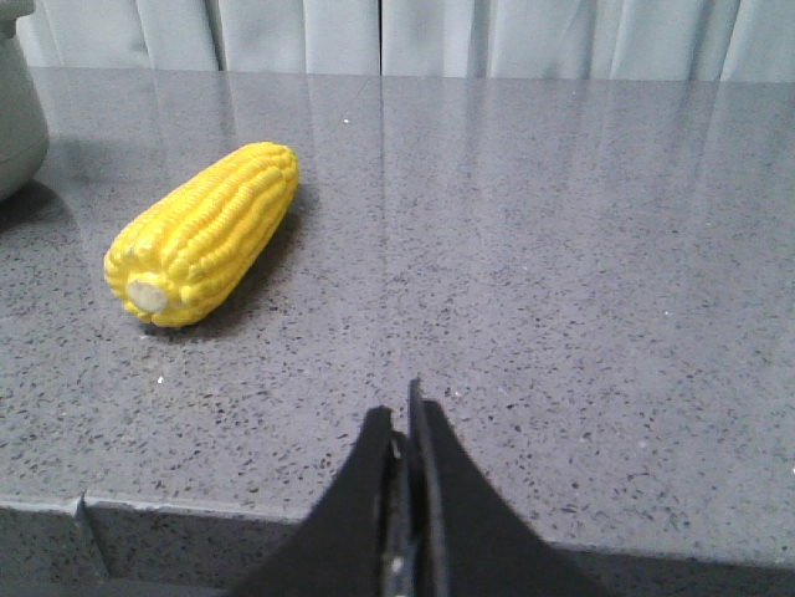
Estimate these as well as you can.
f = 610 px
What's the straight-line gap from fingertip to the bright yellow corn cob near (178, 260) in cm? approx. 16.5 cm
